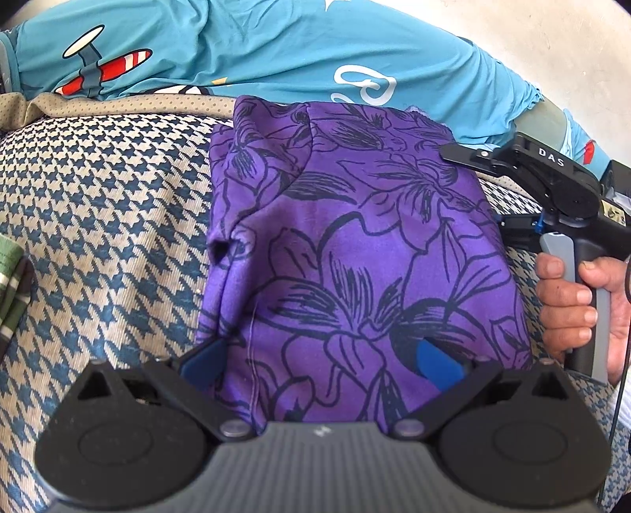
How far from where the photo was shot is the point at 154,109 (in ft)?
0.837

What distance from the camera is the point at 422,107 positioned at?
1.067ft

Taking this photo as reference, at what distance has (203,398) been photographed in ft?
0.227

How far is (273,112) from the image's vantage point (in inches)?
8.96

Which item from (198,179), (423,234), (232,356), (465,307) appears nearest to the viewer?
(232,356)

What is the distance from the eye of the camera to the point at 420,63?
11.31 inches

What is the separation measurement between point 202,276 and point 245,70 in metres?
0.261

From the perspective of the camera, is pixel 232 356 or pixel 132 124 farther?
pixel 132 124

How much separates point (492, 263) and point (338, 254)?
0.335 ft

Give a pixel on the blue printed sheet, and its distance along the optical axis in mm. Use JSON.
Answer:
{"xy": [276, 51], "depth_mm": 270}

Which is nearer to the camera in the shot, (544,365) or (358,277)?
(544,365)

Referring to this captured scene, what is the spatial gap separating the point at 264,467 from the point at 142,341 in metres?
0.123

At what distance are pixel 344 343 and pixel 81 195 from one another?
0.234 m

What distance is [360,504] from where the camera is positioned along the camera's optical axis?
0.037 meters

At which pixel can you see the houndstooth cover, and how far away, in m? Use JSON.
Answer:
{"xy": [99, 205], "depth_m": 0.177}

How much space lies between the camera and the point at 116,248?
0.165m

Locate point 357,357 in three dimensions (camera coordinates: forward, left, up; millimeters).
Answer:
(141, -17, -43)

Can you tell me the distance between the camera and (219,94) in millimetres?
272

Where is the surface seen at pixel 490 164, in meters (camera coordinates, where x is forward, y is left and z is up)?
(0.189, -0.130, 0.082)
